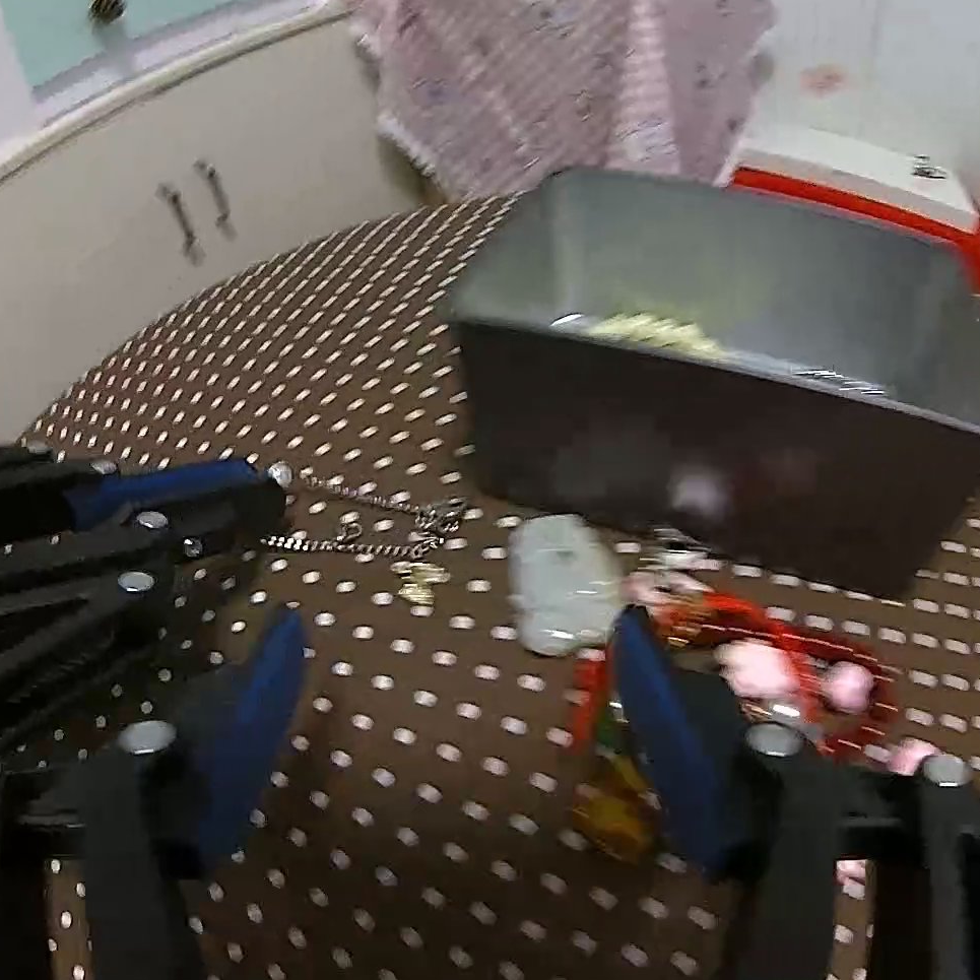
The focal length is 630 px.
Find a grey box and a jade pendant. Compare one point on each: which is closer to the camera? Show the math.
Grey box: at (724, 428), depth ≈ 13.6 cm
Jade pendant: at (562, 585), depth ≈ 16.2 cm
Comparison: 13.6 < 16.2
Answer: grey box
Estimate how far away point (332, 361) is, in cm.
24.8
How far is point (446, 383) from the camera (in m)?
0.230
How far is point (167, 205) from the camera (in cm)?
70.1
